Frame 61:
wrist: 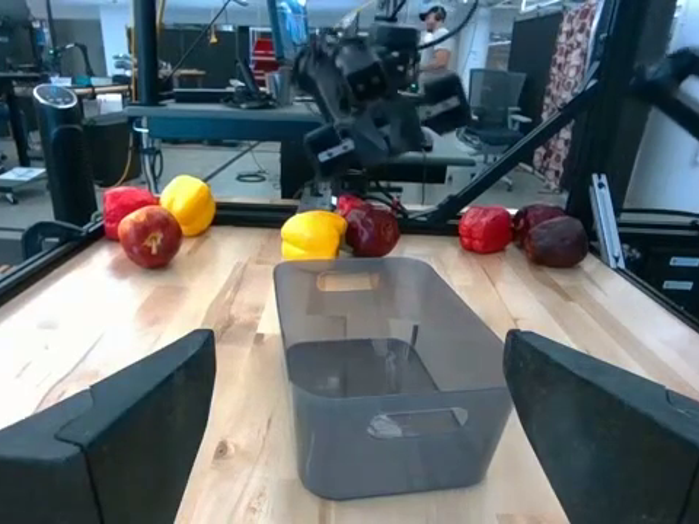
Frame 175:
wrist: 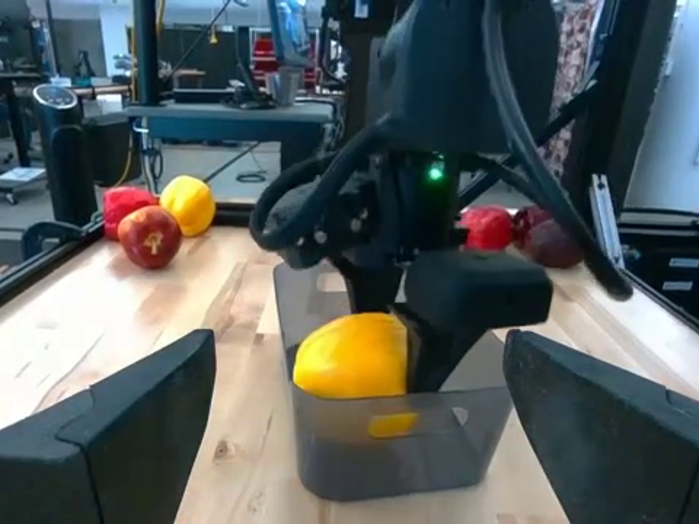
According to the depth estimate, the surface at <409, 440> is 0.267 m from the camera.
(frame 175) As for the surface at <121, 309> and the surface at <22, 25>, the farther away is the surface at <22, 25>.
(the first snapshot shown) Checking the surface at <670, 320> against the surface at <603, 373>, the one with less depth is the surface at <603, 373>.
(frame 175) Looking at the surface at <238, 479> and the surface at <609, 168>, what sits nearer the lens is the surface at <238, 479>.
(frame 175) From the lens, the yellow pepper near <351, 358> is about 0.270 m away.
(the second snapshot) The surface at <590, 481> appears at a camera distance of 0.080 m.
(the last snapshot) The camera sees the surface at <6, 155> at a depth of 4.438 m.
